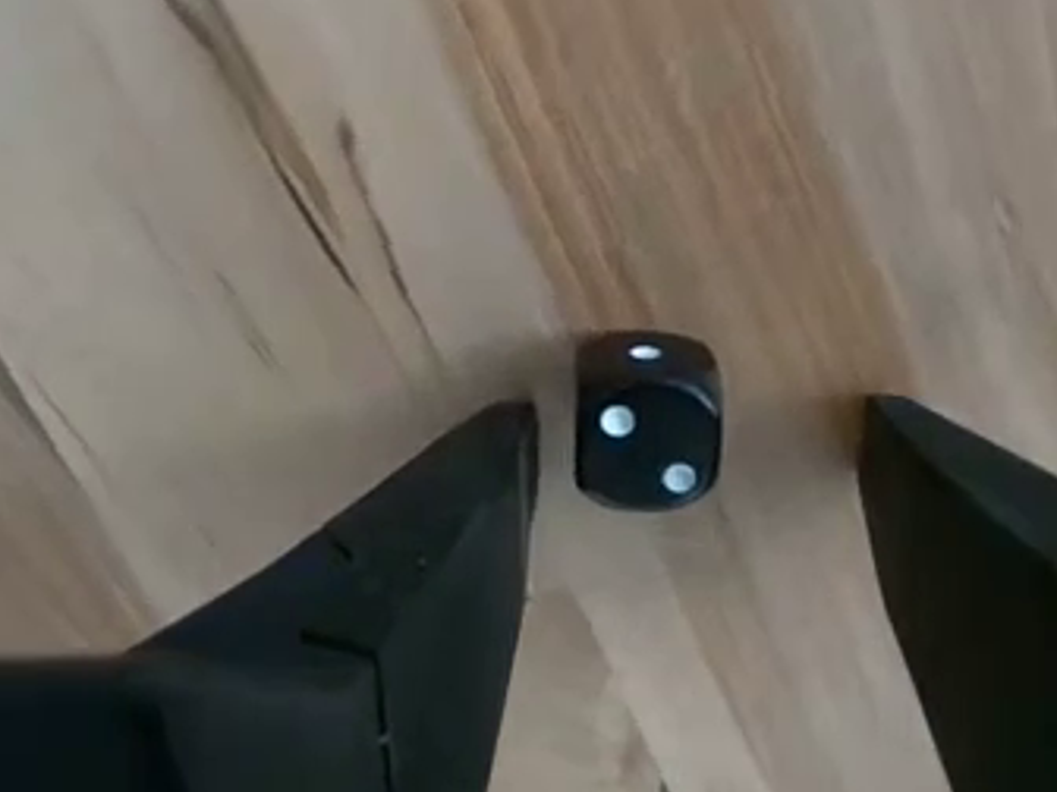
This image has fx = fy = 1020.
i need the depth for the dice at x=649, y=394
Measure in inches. ~3.9 inches.
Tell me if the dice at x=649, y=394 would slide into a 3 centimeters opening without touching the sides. Yes.
